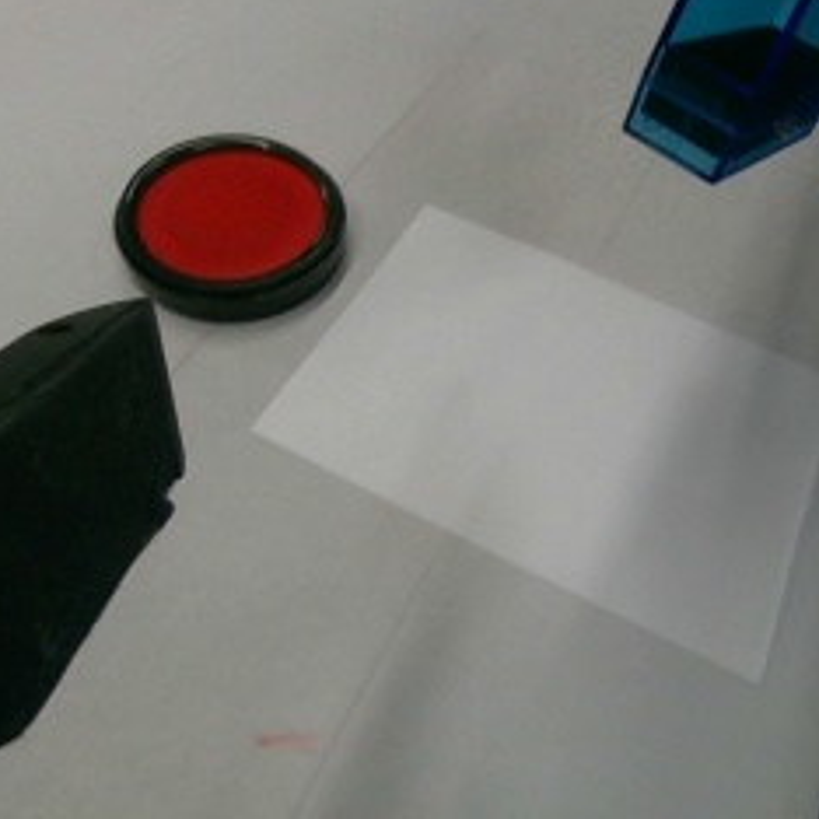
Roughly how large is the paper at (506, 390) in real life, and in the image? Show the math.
Actual size ≈ 14.7 cm
Edges: (345, 312), (795, 532)
Size in the image = sqrt((795 - 345)^2 + (532 - 312)^2) = 501 px
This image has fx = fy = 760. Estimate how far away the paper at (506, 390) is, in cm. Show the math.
Distance = focal length * actual size / size in the image = 760 * 14.7 / 501 = 22.3 cm
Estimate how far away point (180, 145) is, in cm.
24.4
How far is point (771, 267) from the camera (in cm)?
27.0
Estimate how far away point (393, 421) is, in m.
0.22
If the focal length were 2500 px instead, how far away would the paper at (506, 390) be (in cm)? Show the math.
Distance = focal length * actual size / size in the image = 2500 * 14.7 / 501 = 73.4 cm
